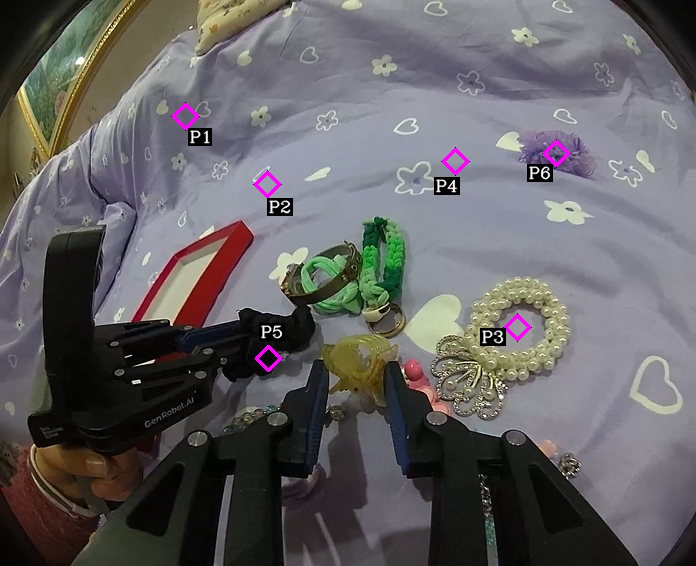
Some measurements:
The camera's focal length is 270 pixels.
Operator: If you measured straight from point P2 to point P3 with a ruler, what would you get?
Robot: Around 14.9 in, point to point.
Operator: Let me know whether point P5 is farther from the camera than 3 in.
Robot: yes
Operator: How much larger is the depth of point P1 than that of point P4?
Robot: That's about 6.6 in.
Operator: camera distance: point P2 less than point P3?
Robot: no
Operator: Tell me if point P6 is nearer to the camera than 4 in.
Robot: no
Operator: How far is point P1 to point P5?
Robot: About 22.9 in apart.
